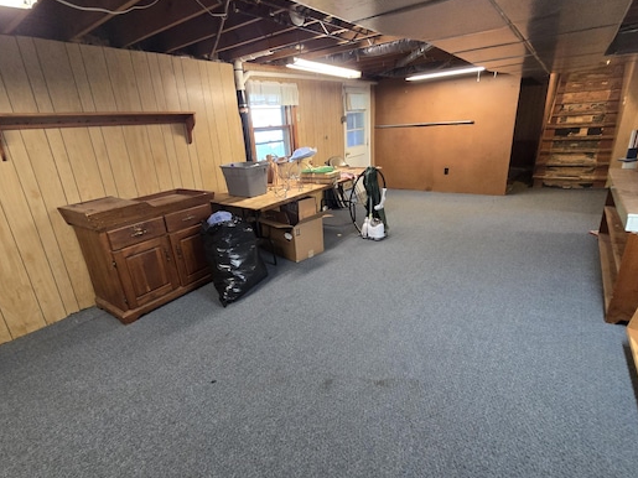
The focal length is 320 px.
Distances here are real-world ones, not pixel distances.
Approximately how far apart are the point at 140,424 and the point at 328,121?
541 centimetres

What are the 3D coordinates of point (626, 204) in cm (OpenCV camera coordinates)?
(205, -23, 225)

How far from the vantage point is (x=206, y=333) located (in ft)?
7.74

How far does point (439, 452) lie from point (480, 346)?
88 cm

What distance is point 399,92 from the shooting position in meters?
6.51

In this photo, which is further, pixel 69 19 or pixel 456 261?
pixel 456 261

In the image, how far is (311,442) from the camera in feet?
4.99

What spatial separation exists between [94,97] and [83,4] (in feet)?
2.30

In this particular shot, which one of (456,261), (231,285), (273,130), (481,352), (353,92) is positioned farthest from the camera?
(353,92)

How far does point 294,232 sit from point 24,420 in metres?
2.43

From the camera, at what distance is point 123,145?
113 inches

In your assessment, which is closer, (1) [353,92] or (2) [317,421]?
(2) [317,421]

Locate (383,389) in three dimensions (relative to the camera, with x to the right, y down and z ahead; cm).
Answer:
(36, 85, 182)

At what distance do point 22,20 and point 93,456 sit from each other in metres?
2.83

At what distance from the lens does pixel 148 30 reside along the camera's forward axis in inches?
98.7

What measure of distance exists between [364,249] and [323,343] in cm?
179

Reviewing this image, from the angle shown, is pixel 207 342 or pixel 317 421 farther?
pixel 207 342

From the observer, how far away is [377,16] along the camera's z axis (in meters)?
1.92

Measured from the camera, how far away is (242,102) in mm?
3806

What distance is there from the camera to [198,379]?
192 cm

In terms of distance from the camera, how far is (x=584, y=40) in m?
2.81

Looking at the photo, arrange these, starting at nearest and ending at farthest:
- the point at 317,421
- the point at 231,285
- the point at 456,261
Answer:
the point at 317,421 → the point at 231,285 → the point at 456,261

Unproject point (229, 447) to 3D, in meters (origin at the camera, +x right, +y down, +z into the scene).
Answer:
(-0.43, 1.00, 1.51)
